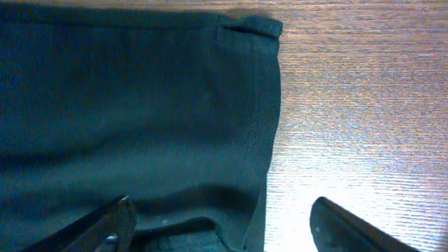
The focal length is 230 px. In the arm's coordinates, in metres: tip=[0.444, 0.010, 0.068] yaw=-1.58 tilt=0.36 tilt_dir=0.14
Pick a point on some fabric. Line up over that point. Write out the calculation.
Fabric: pixel (141, 89)
Where the gripper would land: (227, 166)
Gap right in the image ≈ -0.064 m
Gap up in the image ≈ 0.055 m
Image right, in the arm's axes = (cos(yaw), sin(yaw)) = (cos(-1.58), sin(-1.58)) = (-0.009, -1.000)
Image up, in the arm's axes = (-sin(yaw), cos(yaw)) = (1.000, -0.009)
Move = gap right × image right + gap up × image up = -0.064 × (-0.009, -1.000) + 0.055 × (1.000, -0.009) = (0.056, 0.064) m
New position = tip + move = (0.444, 0.010) + (0.056, 0.064) = (0.500, 0.074) m
Length of the move = √(0.056² + 0.064²) = 0.085 m
Lined up already (within 0.02 m)? 0.085 ≥ 0.02, so no
